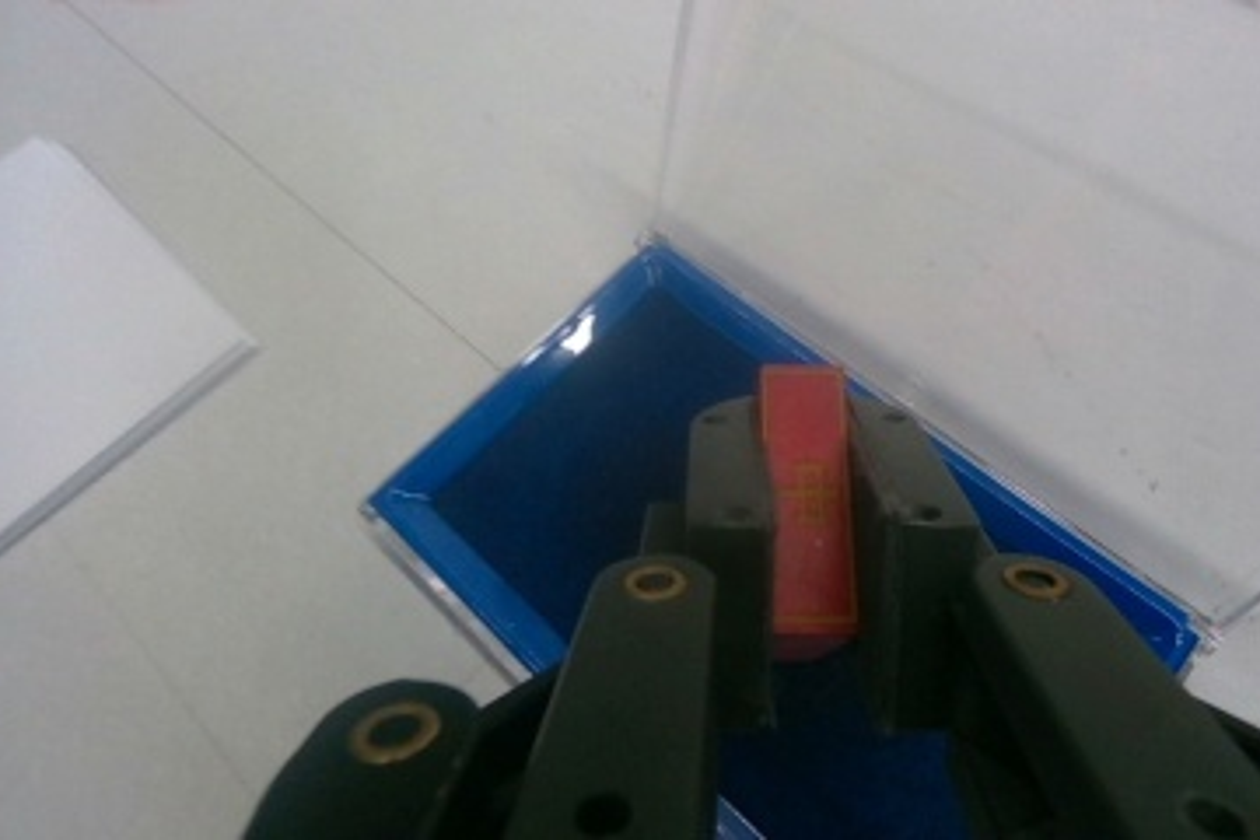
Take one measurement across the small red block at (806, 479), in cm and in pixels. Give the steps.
Real size ≈ 3.9 cm
Endpoints: (801, 364), (816, 654)
Apparent size = √((816 - 801)² + (654 - 364)²) = 290 px
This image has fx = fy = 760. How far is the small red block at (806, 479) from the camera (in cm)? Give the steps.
Depth = focal length · real size / apparent size = 760 · 3.9 / 290 = 10.2 cm
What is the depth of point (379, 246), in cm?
19.7
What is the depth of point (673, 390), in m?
0.16
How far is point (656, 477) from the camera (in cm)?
14.8
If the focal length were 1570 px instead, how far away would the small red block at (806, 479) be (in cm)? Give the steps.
Depth = focal length · real size / apparent size = 1570 · 3.9 / 290 = 21.1 cm
